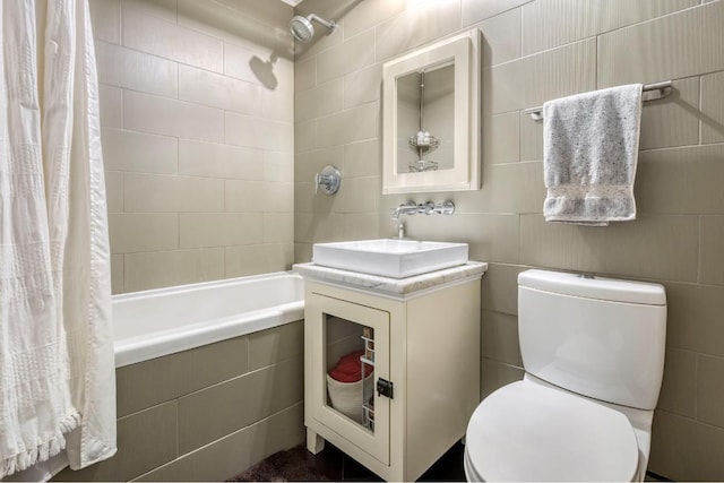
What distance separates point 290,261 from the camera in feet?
8.71

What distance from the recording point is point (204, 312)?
85.6 inches

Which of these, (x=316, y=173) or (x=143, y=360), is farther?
(x=316, y=173)

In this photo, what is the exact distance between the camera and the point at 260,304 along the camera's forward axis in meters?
2.44

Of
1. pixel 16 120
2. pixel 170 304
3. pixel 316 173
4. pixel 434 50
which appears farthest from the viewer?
pixel 316 173

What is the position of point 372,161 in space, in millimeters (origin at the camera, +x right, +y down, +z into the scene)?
(61, -457, 2074)

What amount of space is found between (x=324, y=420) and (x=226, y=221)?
52.8 inches

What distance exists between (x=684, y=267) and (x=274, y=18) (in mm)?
2603

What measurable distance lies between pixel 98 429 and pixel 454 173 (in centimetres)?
164

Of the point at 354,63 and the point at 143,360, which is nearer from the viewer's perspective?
the point at 143,360

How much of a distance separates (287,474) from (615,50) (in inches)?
81.3

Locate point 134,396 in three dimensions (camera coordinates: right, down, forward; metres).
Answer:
(-0.79, 0.54, 1.27)

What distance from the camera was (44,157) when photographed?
1.12 metres

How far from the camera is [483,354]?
64.2 inches

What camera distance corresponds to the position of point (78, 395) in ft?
3.85

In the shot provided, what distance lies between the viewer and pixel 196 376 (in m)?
1.41

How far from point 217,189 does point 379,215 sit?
1.02 m

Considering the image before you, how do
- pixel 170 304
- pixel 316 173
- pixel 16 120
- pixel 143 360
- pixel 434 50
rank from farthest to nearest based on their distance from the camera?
1. pixel 316 173
2. pixel 170 304
3. pixel 434 50
4. pixel 143 360
5. pixel 16 120

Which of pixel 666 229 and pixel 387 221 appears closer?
pixel 666 229

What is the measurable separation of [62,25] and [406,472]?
6.11 ft

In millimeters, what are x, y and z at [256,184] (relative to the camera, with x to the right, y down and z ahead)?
(-703, -376, 2424)

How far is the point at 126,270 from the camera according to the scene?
1.92 m

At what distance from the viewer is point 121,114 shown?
1856 mm
